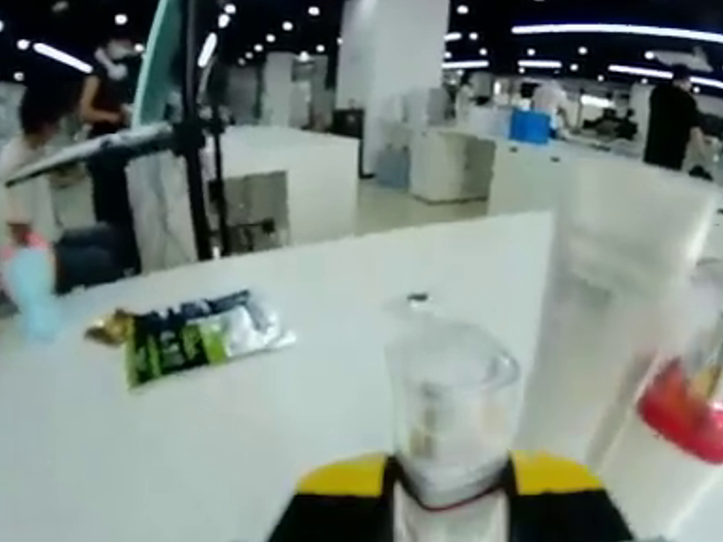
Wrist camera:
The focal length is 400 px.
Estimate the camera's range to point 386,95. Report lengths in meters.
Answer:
4.188m.
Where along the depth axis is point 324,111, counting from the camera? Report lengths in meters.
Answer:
5.363m.
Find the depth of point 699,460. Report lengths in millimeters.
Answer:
67mm.
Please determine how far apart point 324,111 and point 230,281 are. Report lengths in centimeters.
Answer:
542.6cm.
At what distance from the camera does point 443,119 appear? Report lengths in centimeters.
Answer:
363.4cm.
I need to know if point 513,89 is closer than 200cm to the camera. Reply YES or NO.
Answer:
NO.
